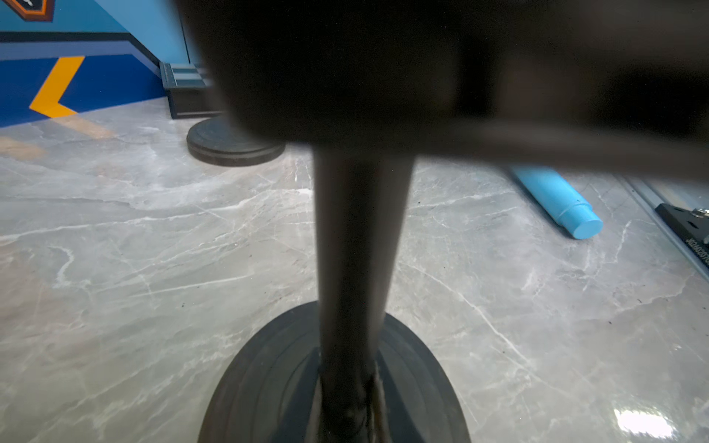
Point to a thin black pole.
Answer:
[356,249]

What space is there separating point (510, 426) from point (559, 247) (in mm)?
186

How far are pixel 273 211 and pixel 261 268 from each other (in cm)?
6.2

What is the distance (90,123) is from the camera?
1.013ft

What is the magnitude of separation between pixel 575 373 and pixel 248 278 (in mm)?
212

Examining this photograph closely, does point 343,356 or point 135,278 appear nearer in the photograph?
point 343,356

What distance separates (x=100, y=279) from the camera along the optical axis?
154 millimetres

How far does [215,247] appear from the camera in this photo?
185 millimetres

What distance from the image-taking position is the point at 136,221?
0.640ft

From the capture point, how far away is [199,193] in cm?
23.1

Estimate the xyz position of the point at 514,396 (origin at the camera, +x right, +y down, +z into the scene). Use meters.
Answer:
(0.092, 0.092, 0.135)

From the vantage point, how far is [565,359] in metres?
0.155

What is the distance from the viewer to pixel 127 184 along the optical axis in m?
0.227

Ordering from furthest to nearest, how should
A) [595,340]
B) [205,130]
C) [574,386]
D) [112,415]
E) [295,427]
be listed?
[205,130] → [595,340] → [574,386] → [112,415] → [295,427]

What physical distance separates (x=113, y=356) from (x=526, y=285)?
27.1 cm

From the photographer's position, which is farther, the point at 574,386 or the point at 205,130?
the point at 205,130

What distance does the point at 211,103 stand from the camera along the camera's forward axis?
364mm

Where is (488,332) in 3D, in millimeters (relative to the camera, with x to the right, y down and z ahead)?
(92, 71, 162)
